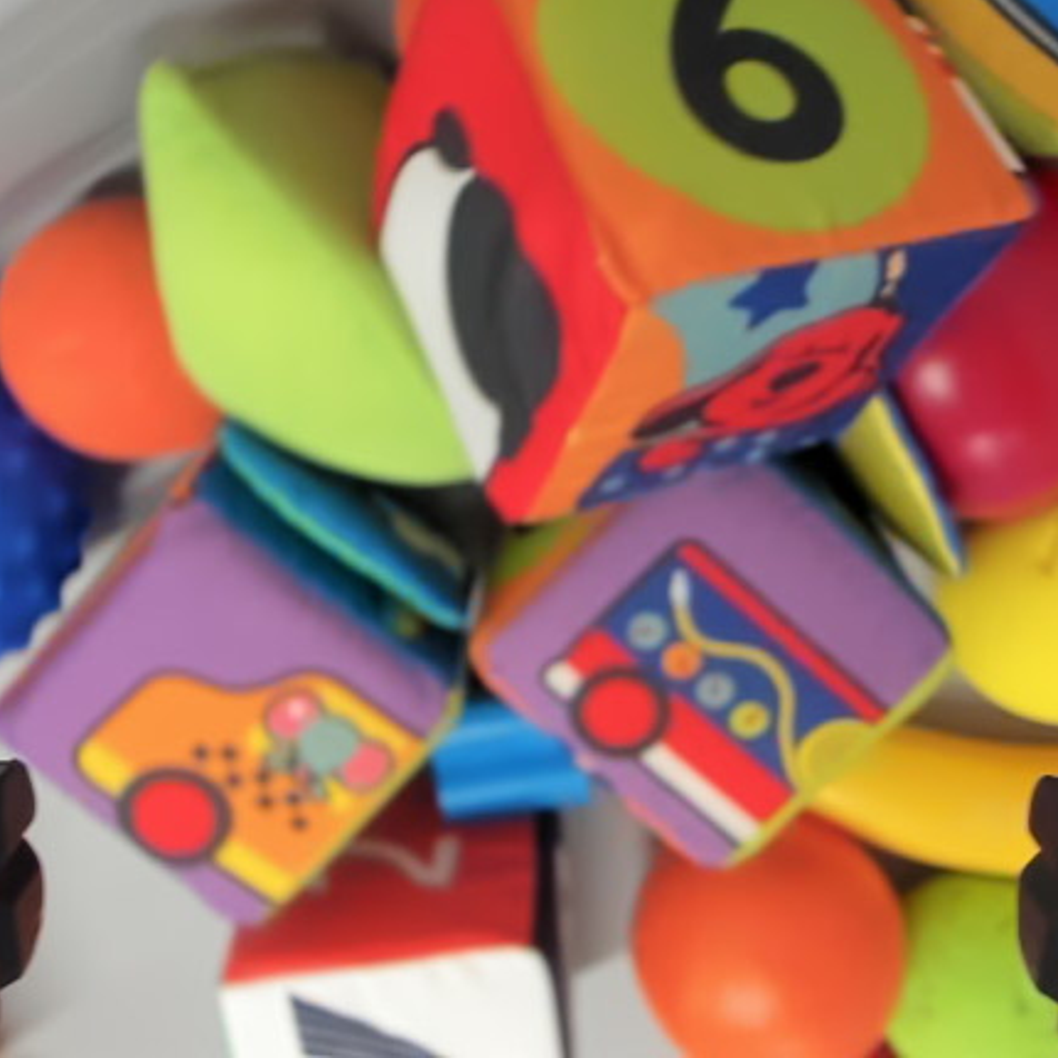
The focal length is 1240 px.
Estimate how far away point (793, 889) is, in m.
0.322
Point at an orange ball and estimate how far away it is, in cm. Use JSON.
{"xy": [87, 333], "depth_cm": 27.1}
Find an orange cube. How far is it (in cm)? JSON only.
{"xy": [690, 173], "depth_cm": 18.1}
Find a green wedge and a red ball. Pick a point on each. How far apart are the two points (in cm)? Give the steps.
Green wedge: at (271, 259), depth ≈ 24.2 cm
Red ball: at (1034, 357), depth ≈ 26.1 cm
Gap in the image plane ≈ 15.6 cm
Depth gap = 26.1 - 24.2 = 1.9 cm
Total distance = √(gap in the image plane² + depth gap²) = √(15.6² + 1.9²) = 15.7 cm
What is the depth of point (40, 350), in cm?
27.6
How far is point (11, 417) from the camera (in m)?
0.287
